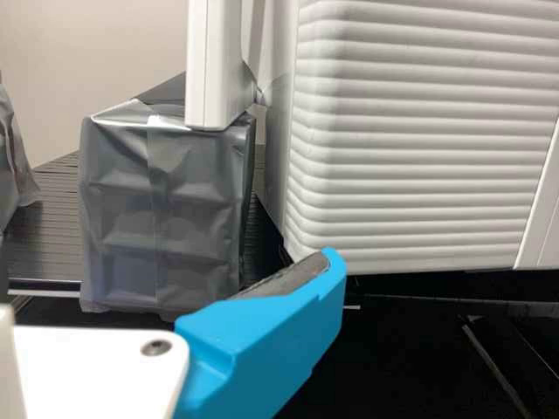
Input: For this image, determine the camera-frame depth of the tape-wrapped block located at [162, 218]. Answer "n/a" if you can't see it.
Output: 8.3 inches
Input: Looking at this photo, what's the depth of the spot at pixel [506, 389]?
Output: 15.7 inches
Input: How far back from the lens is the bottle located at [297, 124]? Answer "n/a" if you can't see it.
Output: n/a
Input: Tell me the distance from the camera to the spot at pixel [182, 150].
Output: 7.7 inches
